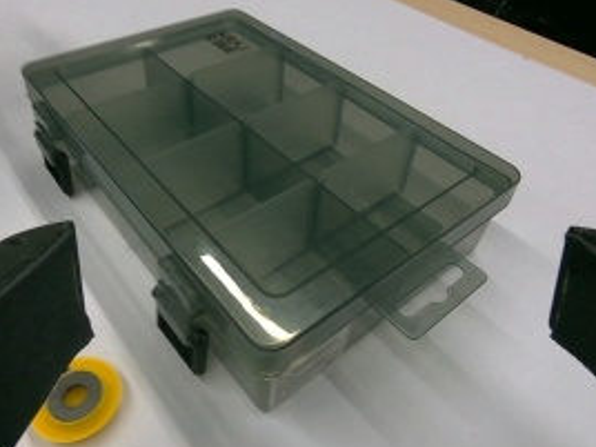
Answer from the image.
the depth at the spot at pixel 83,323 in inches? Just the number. 3.4
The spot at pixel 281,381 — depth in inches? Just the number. 6.0
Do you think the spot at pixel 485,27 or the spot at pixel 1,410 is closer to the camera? spot at pixel 1,410
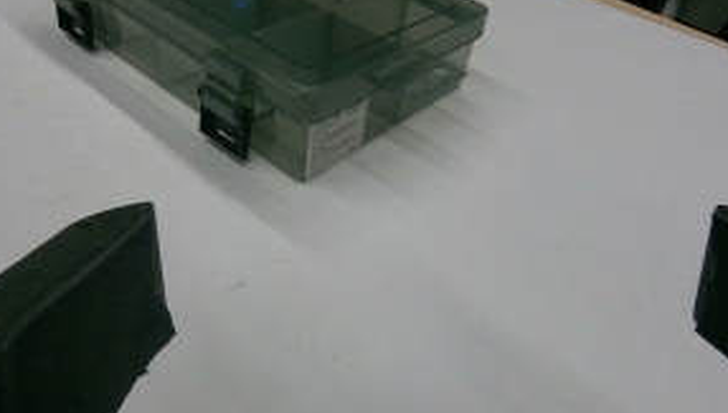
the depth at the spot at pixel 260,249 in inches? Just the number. 8.0
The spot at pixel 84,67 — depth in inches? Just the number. 10.7
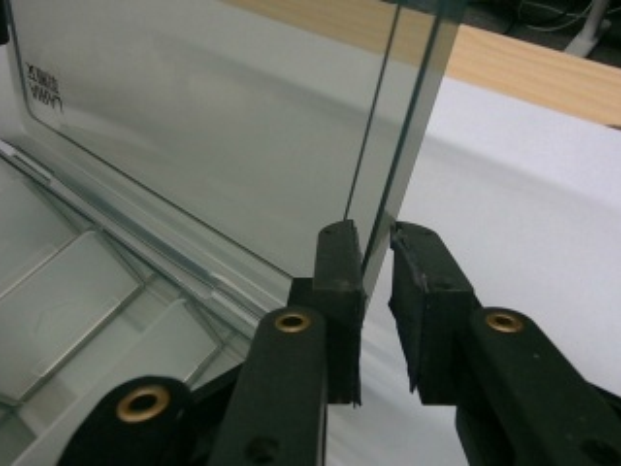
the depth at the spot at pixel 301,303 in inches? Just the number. 3.0
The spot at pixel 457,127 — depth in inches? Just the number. 9.0
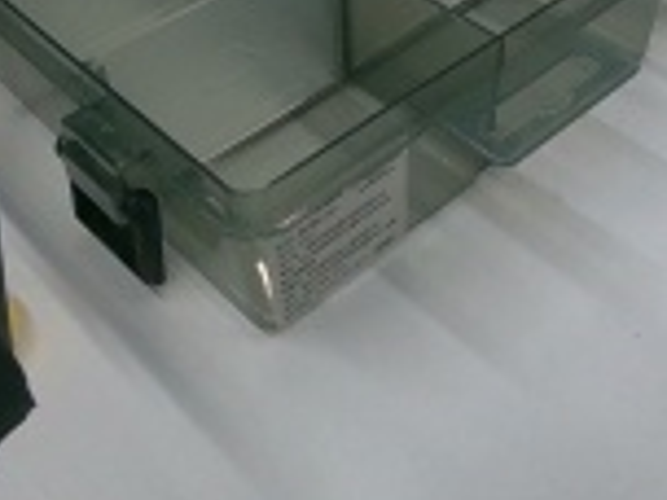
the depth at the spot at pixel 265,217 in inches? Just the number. 6.4
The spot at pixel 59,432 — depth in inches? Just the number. 7.1
